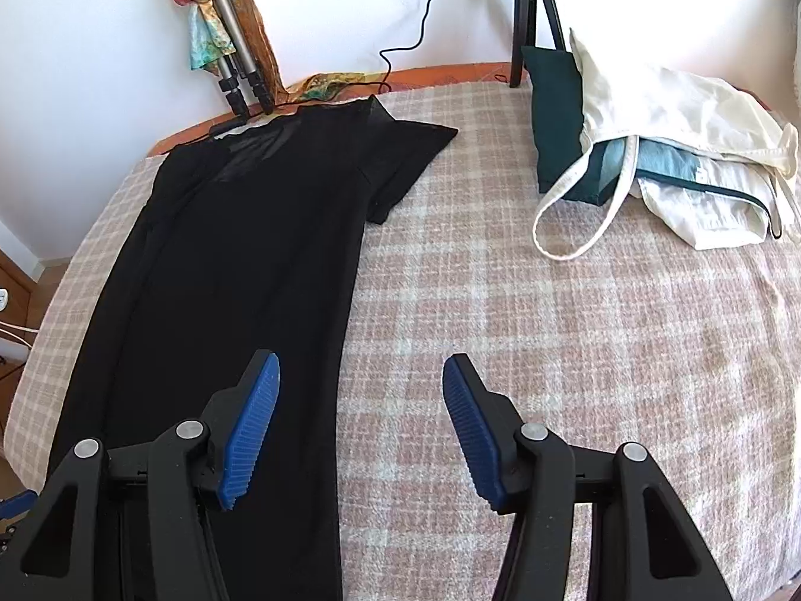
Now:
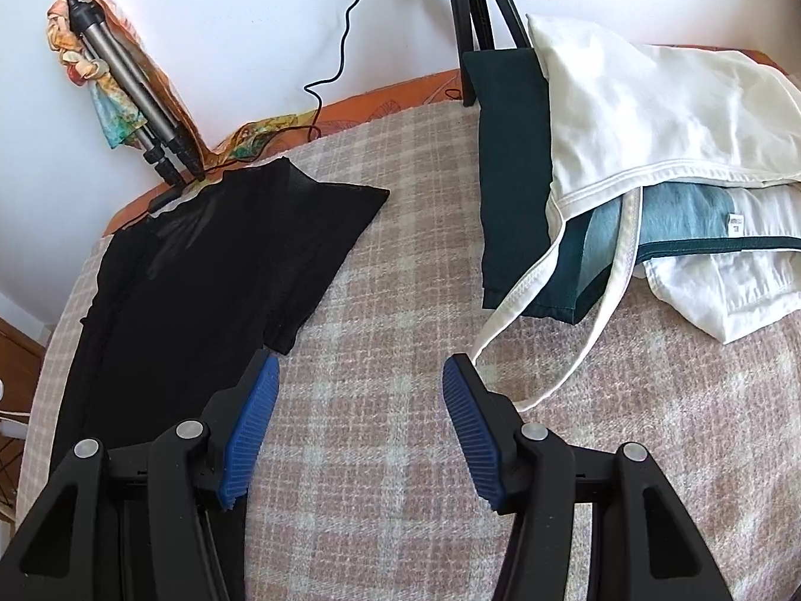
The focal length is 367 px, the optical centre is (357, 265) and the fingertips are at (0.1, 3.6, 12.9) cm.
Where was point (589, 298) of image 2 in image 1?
[606, 194]
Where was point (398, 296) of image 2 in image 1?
[470, 193]
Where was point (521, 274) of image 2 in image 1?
[564, 170]
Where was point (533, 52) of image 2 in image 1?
[571, 54]
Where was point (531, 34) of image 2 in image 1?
[571, 41]
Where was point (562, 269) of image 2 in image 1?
[590, 172]
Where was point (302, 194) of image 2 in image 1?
[380, 127]
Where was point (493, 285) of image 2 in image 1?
[545, 178]
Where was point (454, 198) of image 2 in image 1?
[507, 141]
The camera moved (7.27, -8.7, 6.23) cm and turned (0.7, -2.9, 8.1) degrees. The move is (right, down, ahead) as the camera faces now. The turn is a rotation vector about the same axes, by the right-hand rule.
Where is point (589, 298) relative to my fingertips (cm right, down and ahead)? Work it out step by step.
In image 1: (606, 194)
Lens distortion: too large to triangulate
Estimated depth ≈ 13.6 cm
Right of the camera ≈ 10.1 cm
Down from the camera ≈ 1.4 cm
Offset = (right, down, depth) - fingertips = (10.1, 1.4, 13.6) - (0.1, 3.6, 12.9) = (10.0, -2.2, 0.7) cm
If I closed now, would that point be between the fingertips? no
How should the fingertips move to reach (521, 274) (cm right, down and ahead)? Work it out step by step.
In image 1: (564, 170)
Lens distortion: too large to triangulate
Estimated depth ≈ 15.1 cm
Right of the camera ≈ 7.3 cm
Down from the camera ≈ 0.4 cm
Offset = (right, down, depth) - fingertips = (7.3, 0.4, 15.1) - (0.1, 3.6, 12.9) = (7.2, -3.2, 2.2) cm
If I closed now, would that point be between the fingertips? no
